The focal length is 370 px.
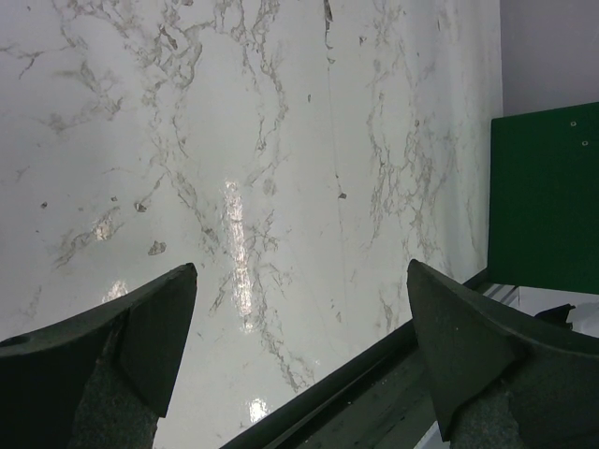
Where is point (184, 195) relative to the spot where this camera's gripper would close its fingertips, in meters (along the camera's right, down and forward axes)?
(-0.071, -0.037, 0.071)

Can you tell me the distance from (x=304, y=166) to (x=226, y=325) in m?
0.135

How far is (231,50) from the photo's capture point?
0.794 ft

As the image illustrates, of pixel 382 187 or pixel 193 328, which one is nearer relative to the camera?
pixel 193 328

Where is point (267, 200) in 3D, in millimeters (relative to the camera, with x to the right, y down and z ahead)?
(-27, -18, 267)

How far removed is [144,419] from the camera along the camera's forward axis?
0.102 metres

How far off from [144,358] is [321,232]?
22.0 centimetres

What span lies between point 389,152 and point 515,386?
33.9 centimetres

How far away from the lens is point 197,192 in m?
0.226

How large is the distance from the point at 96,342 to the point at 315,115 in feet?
0.848

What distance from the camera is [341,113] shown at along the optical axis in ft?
1.073

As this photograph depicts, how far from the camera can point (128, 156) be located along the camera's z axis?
0.643 feet

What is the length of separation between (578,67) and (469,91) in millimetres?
264

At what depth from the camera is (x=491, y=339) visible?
81 millimetres

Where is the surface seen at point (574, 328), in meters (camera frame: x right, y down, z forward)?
(0.321, 0.123, 0.433)

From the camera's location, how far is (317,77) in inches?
11.97

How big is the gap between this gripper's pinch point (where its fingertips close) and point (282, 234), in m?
0.131

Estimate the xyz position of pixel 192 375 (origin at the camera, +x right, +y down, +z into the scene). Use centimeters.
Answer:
(-7.0, 9.3, 22.6)

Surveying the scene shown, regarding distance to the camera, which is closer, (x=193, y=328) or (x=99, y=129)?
(x=99, y=129)

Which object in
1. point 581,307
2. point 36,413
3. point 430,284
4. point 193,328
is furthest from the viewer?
point 581,307

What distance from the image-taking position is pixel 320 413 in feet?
1.054

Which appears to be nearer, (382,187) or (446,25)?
(382,187)

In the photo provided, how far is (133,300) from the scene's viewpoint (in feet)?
0.335

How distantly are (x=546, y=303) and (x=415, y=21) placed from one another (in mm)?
632

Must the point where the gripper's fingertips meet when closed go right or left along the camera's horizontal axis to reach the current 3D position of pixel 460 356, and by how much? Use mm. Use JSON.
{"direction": "right", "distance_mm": 43}

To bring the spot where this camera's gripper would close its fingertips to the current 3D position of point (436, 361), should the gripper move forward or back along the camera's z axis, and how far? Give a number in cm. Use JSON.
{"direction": "back", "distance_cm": 3.4}

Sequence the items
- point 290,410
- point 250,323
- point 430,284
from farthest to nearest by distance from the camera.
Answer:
1. point 290,410
2. point 250,323
3. point 430,284
